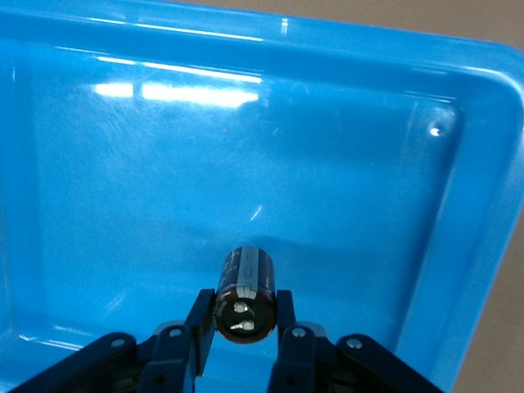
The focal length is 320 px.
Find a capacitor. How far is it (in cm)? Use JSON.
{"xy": [244, 311], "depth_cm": 14.3}
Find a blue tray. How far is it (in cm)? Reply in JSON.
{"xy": [173, 135], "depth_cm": 19.0}
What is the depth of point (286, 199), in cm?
19.5
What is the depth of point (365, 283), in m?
0.205
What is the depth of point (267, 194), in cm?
19.5
